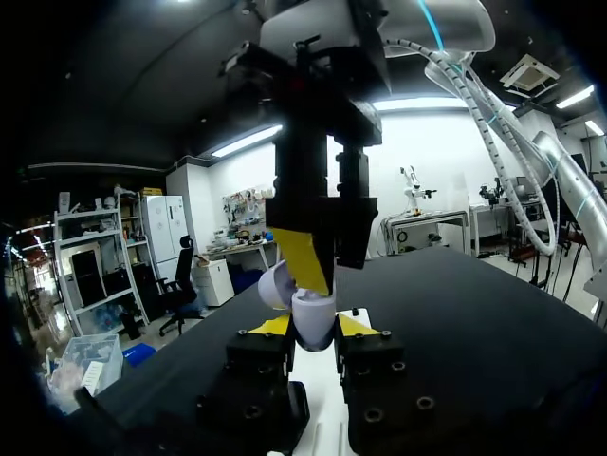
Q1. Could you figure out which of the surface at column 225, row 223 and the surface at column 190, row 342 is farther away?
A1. the surface at column 225, row 223

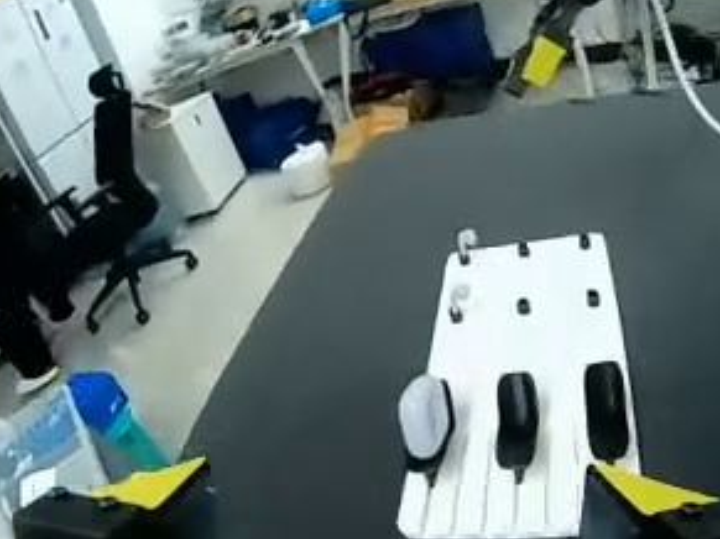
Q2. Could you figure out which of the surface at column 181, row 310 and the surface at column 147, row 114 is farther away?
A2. the surface at column 147, row 114

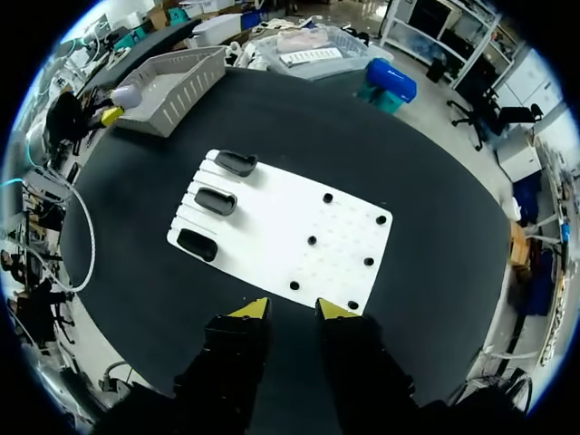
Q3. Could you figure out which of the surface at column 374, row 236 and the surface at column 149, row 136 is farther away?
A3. the surface at column 149, row 136

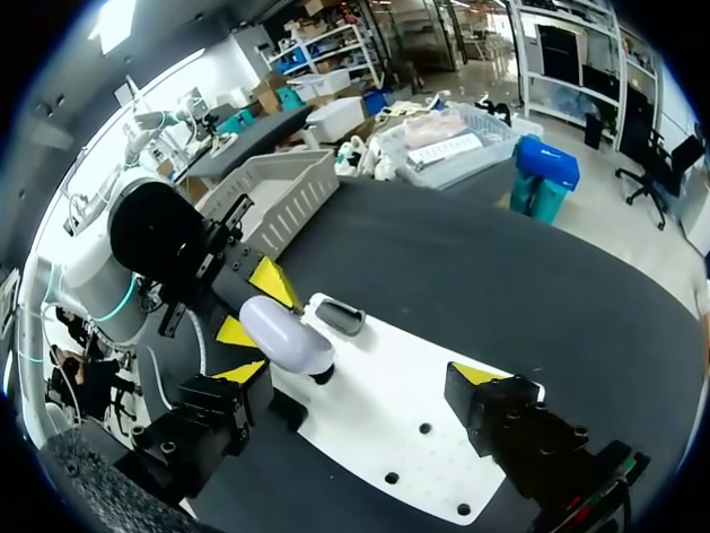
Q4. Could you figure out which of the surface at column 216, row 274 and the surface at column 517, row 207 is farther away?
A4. the surface at column 517, row 207

